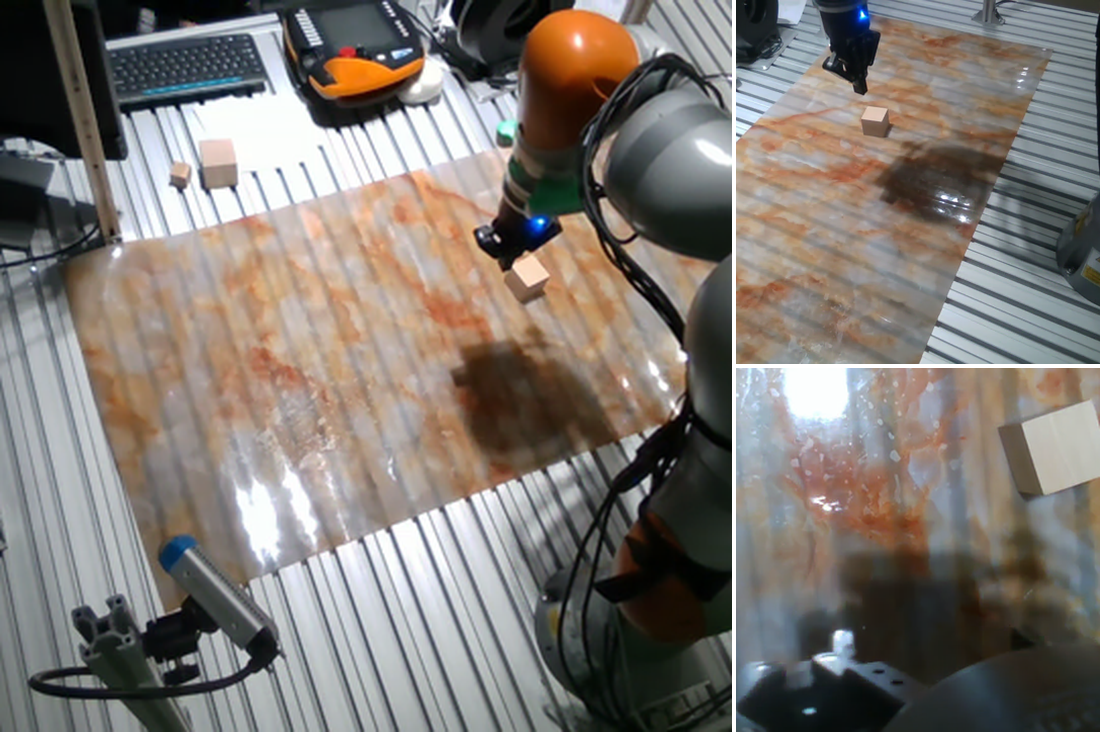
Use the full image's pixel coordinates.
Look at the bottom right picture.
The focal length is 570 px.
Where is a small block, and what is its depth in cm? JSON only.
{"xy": [1057, 448], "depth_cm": 37.4}
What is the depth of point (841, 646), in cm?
43.3
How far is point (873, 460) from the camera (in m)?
0.42
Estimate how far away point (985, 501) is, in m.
0.43
